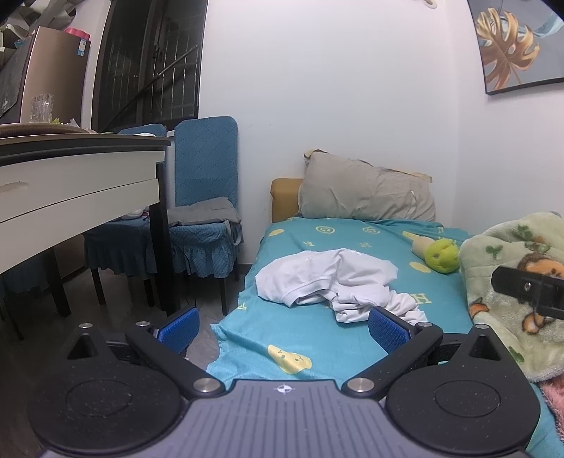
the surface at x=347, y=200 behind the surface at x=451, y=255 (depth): 483 mm.
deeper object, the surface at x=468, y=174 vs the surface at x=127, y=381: The surface at x=468, y=174.
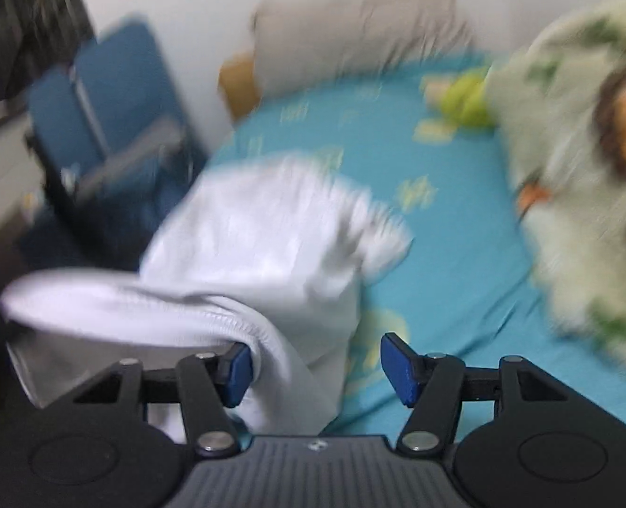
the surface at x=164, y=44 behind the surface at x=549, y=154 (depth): 758 mm.
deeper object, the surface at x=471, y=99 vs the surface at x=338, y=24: The surface at x=338, y=24.
